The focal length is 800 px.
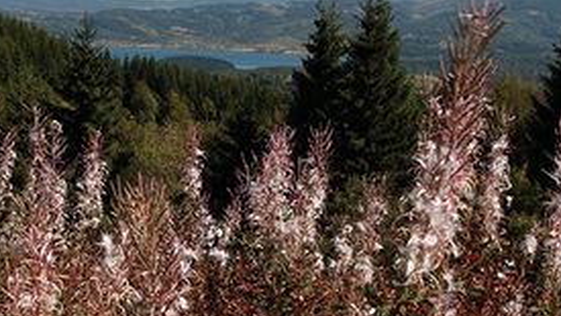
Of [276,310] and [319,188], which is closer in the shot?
[276,310]

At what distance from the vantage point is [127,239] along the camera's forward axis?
366 cm

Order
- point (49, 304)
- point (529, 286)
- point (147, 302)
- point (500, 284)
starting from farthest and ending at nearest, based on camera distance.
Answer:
1. point (529, 286)
2. point (500, 284)
3. point (49, 304)
4. point (147, 302)

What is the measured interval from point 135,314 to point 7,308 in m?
1.41

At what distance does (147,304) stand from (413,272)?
3.74ft

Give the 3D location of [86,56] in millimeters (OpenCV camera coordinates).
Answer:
(-8986, -4729, 36635)

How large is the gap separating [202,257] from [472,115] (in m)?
7.22

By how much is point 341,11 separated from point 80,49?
42.0 ft

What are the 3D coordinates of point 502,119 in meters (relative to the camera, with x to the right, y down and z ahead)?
(1.97, -0.34, 7.48)

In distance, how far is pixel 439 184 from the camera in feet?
11.5

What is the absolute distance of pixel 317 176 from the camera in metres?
10.2

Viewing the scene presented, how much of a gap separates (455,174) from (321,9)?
2646 cm

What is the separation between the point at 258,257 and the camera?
28.3ft

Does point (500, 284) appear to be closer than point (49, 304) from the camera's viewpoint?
No

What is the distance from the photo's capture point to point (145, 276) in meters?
3.27

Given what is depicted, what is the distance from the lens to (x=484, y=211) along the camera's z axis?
637 cm

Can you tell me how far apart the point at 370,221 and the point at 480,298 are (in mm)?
1582

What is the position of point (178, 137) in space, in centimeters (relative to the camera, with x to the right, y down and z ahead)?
(-748, -148, 5822)

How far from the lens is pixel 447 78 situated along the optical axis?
3.57 meters

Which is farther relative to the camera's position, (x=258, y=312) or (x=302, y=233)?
(x=302, y=233)

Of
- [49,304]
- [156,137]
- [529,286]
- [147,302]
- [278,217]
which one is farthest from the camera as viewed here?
[156,137]

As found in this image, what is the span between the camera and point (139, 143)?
2054 inches

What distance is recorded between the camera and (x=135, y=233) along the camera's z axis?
3.38 meters
